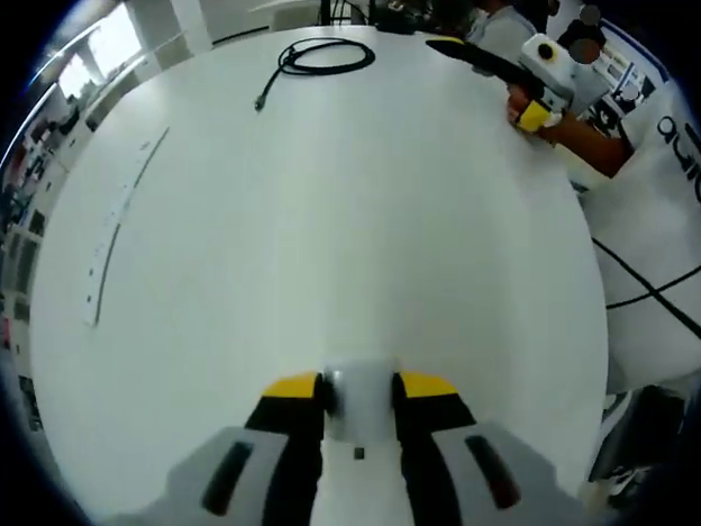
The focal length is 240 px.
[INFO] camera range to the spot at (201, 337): 146 millimetres
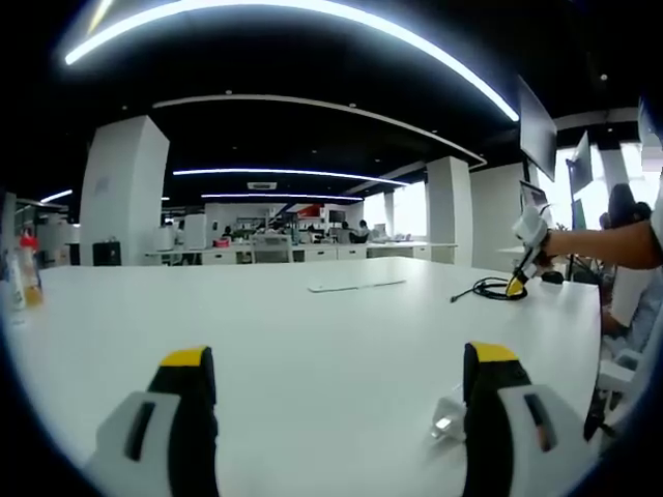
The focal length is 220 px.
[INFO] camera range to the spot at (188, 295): 456 millimetres
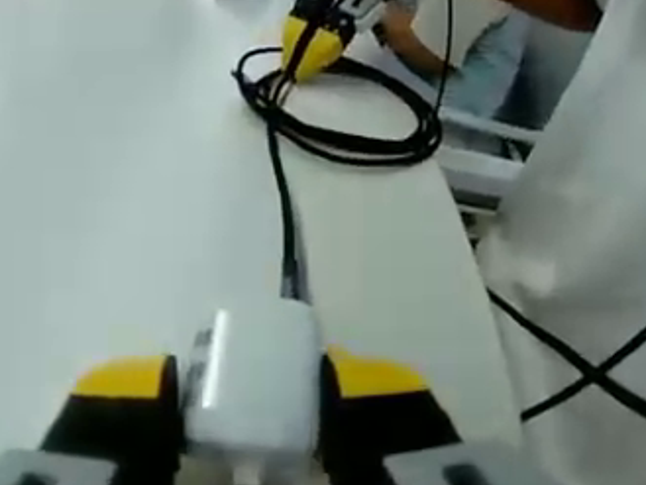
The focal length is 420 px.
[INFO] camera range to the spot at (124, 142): 225 millimetres
